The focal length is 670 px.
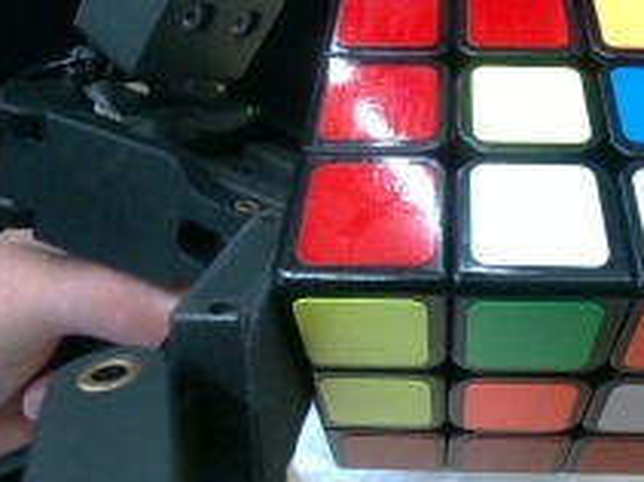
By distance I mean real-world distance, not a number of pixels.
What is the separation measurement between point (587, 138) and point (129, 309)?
0.116 m

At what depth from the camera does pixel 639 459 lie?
87 mm

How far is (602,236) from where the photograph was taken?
0.060 meters

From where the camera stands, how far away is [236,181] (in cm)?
15.2

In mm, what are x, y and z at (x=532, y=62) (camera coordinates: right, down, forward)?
(25, -22, 76)

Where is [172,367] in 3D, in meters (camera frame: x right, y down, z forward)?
(-0.014, 0.012, 0.066)

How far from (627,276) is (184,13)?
0.123m

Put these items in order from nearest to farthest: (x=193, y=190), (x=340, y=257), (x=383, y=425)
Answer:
(x=340, y=257)
(x=383, y=425)
(x=193, y=190)

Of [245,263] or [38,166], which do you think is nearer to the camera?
[245,263]

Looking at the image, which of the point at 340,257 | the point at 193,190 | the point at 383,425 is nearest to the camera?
the point at 340,257

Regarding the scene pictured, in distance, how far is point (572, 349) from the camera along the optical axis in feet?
0.215

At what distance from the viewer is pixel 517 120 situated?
7.0 cm

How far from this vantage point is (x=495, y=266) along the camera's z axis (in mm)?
59

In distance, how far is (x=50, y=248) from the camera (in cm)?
16.7

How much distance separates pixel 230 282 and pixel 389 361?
1.9 centimetres

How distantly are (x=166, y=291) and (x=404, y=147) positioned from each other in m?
0.097

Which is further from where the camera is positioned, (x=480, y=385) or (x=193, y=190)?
(x=193, y=190)

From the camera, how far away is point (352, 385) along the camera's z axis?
7.8 centimetres

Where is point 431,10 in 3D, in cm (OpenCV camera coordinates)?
(1.4, -3.0, 8.4)

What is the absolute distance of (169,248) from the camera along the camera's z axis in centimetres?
14.7

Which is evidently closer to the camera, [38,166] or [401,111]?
[401,111]

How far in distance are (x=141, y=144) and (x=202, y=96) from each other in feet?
0.127
